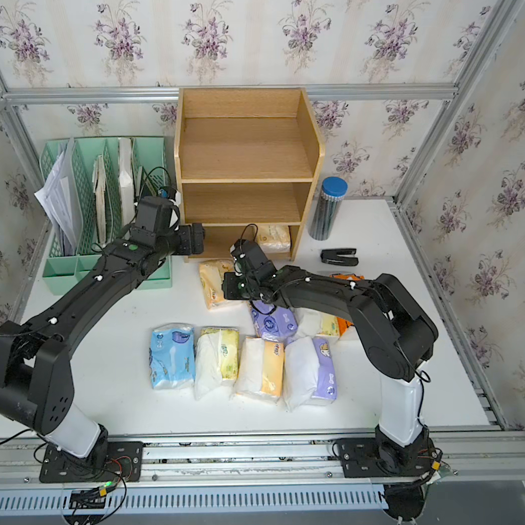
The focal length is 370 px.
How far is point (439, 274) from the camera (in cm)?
108.8
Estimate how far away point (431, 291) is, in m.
1.031
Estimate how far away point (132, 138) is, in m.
1.007
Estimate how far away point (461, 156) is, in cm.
99.6
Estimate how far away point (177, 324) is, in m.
0.910
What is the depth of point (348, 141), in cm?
111.3
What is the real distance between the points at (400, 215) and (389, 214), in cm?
6.7
